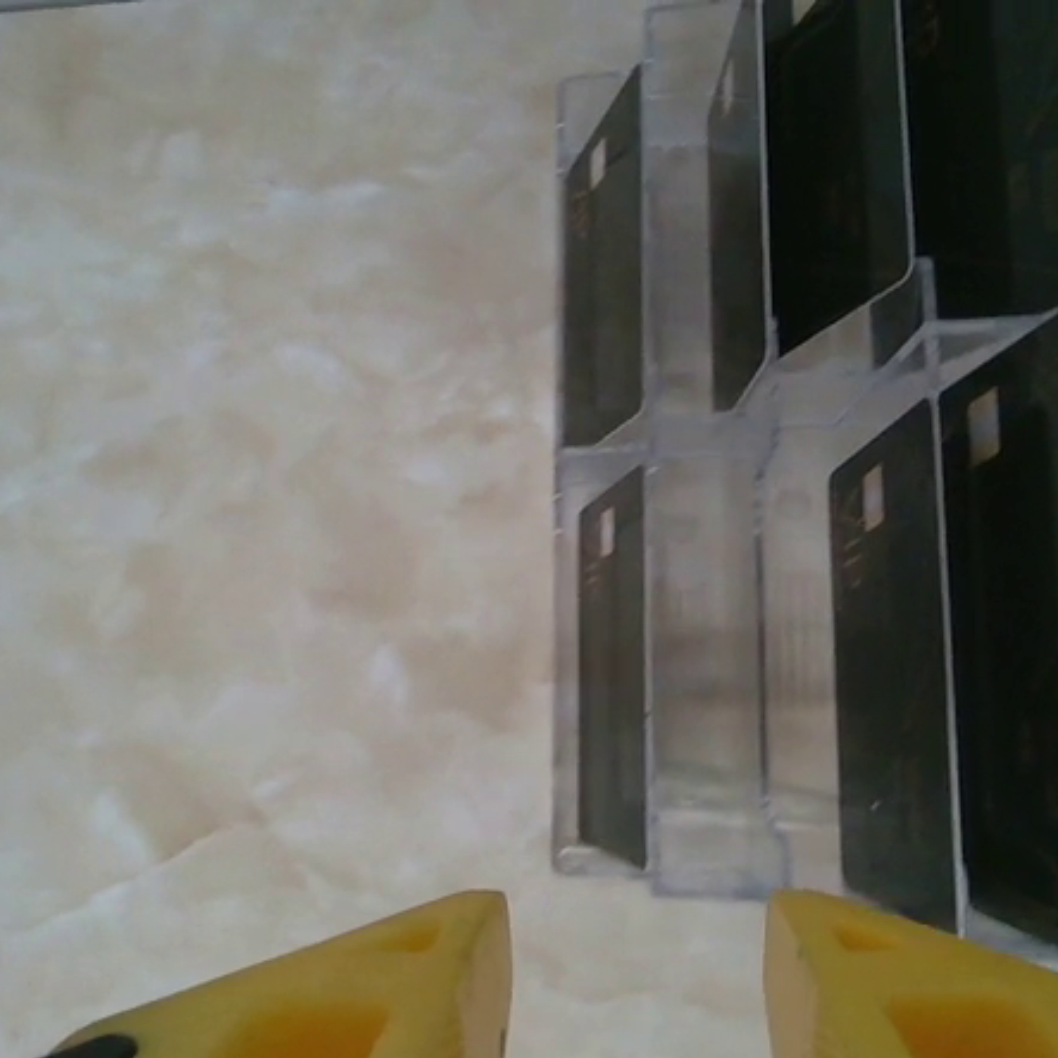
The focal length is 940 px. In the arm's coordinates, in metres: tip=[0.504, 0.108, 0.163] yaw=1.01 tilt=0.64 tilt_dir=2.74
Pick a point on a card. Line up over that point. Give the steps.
Card: at (613, 685)
Going straight down, the gripper lands at: (703, 826)
Gap right in the picture ≈ -0.019 m
Gap up in the picture ≈ 0.033 m
Picture right, in the arm's axes = (cos(yaw), sin(yaw)) = (cos(1.01), sin(1.01)) = (0.532, 0.847)
Picture up, in the arm's axes = (-sin(yaw), cos(yaw)) = (-0.847, 0.532)
Move = gap right × picture right + gap up × picture up = -0.019 × (0.532, 0.847) + 0.033 × (-0.847, 0.532) = (-0.038, 0.001) m
Goal = tip + move = (0.504, 0.108) + (-0.038, 0.001) = (0.466, 0.109) m
Length of the move = √((-0.038)² + 0.001²) = 0.038 m
Lined up already (within 0.02 m)? 0.038 ≥ 0.02, so no
